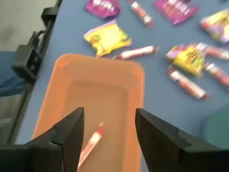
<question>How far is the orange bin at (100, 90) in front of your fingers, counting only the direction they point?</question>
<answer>0.158 metres</answer>
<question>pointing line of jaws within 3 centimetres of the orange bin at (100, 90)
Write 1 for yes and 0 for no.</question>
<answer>0</answer>
